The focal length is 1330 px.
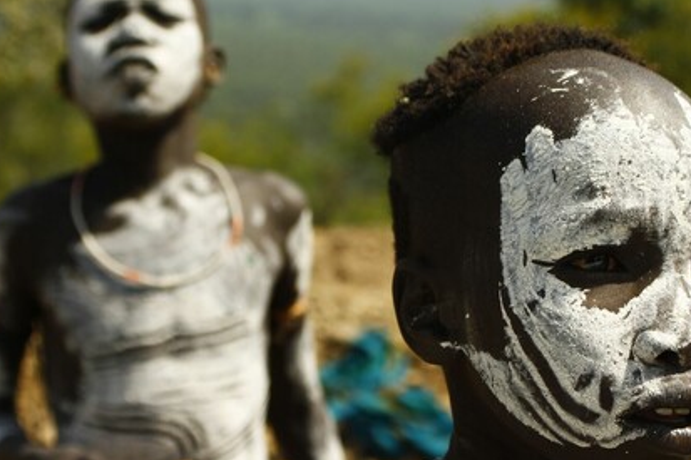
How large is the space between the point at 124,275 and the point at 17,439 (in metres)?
0.45

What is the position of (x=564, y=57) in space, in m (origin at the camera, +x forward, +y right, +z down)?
(1.63, 0.27, -0.21)

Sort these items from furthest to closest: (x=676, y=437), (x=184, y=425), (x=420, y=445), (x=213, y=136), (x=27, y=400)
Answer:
(x=213, y=136), (x=27, y=400), (x=420, y=445), (x=184, y=425), (x=676, y=437)

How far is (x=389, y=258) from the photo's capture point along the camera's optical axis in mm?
10152

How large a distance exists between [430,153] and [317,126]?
125 ft

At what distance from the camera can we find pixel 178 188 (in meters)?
3.09

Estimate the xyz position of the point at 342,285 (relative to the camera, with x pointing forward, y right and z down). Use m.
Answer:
(9.26, -0.02, 0.38)

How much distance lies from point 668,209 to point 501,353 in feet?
0.86

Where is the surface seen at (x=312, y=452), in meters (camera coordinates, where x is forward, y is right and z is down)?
(3.36, -0.08, 0.56)

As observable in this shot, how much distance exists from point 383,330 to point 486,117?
5.14 meters

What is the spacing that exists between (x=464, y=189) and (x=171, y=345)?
4.76 feet

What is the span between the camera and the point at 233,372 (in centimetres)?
298

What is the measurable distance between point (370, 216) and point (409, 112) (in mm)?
27270

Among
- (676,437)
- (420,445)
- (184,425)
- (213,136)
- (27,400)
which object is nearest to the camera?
(676,437)

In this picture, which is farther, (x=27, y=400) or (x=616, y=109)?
(x=27, y=400)

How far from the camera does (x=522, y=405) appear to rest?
1572 mm

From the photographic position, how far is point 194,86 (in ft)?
10.2

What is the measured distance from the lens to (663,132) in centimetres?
152

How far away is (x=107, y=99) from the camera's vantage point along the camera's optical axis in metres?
2.97

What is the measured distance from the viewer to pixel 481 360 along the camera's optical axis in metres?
1.61

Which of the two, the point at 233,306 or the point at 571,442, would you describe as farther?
the point at 233,306

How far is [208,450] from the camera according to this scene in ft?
9.57
